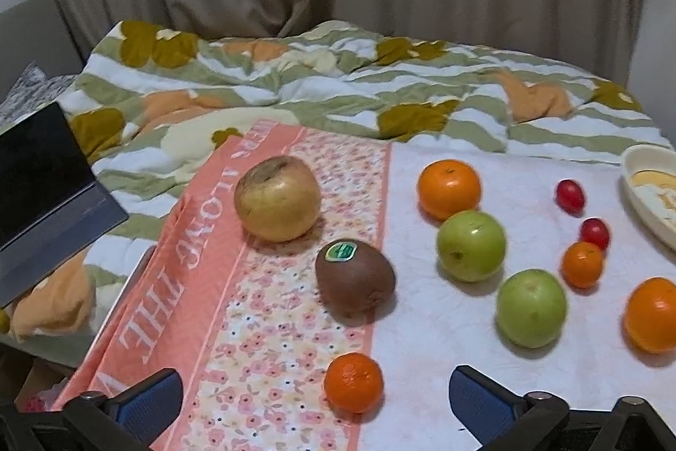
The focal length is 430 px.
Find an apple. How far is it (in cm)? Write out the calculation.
Location: (471, 238)
Edge pixels: (471, 210), (471, 281)
Apparent size = 281 - 210 = 71 px
Real size ≈ 5.3 cm
Depth = focal length * real size / apparent size = 430 * 5.3 / 71 = 32.1 cm
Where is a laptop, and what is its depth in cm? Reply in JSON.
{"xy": [35, 204], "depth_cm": 75.4}
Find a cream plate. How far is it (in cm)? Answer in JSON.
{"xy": [640, 158], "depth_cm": 39.7}
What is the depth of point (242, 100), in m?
0.952
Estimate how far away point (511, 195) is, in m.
0.392
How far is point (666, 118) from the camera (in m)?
0.939
